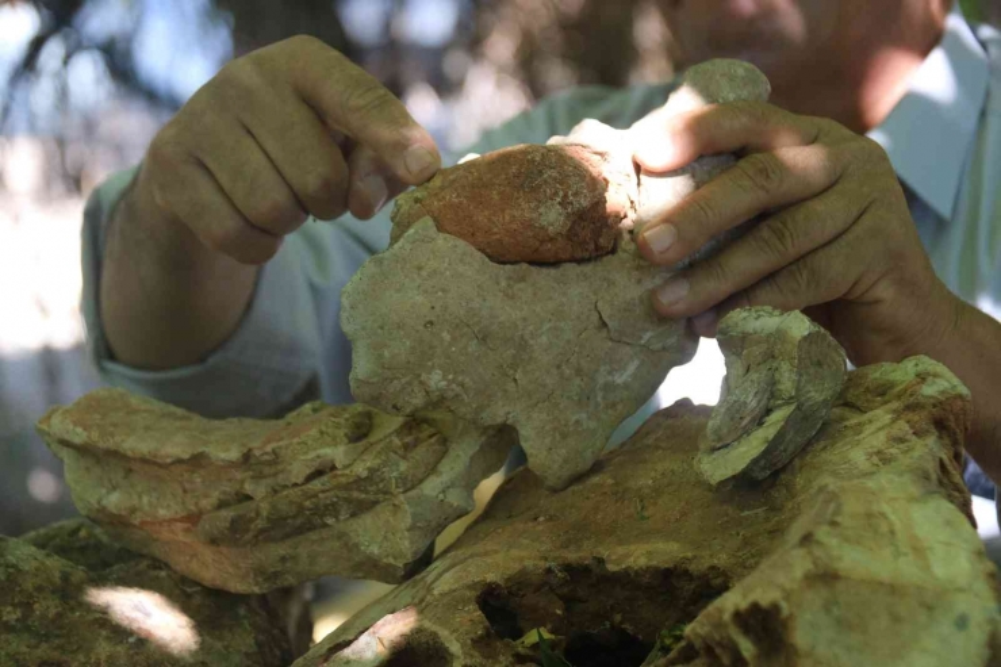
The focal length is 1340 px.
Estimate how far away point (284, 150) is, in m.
0.586
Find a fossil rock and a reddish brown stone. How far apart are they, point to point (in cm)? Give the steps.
Fossil rock: at (271, 487), depth ≈ 54.2 cm
Reddish brown stone: at (520, 204), depth ≈ 50.8 cm
Difference across the image ≈ 15.0 cm
Depth difference = 54.2 - 50.8 = 3.4 cm
Distance = √(difference across the image² + depth difference²) = √(15.0² + 3.4²) = 15.4 cm
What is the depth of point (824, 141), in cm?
56.1
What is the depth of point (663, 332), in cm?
54.3
